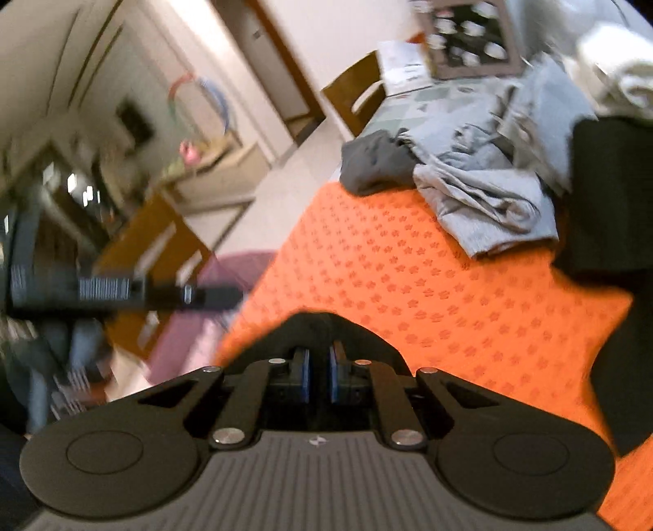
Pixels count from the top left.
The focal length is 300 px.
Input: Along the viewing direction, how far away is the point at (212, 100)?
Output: I'd say 98.7 inches.
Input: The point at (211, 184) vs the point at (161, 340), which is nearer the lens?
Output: I'd say the point at (161, 340).
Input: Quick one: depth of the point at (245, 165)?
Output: Roughly 105.8 inches.
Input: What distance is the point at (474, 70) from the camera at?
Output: I'd estimate 24.8 inches.
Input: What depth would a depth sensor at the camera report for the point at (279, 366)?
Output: Looks like 3.8 inches.
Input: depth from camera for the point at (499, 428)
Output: It's roughly 2.1 inches from the lens.
